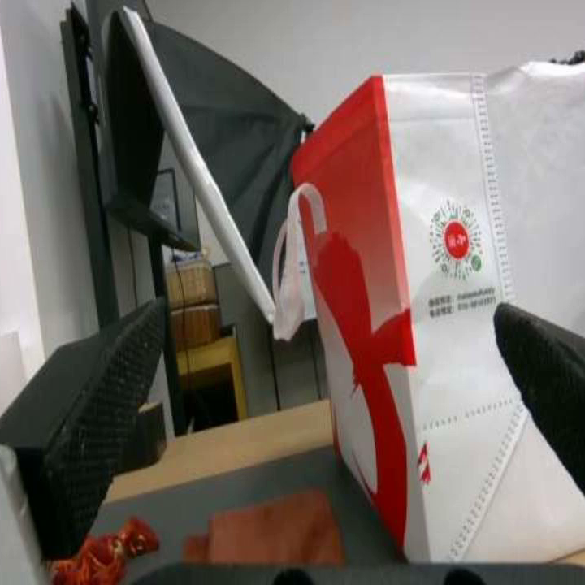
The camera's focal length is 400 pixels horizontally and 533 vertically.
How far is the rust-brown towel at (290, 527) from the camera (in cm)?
40.3
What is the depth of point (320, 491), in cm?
45.3
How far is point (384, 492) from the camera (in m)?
0.353
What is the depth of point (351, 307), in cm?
35.4
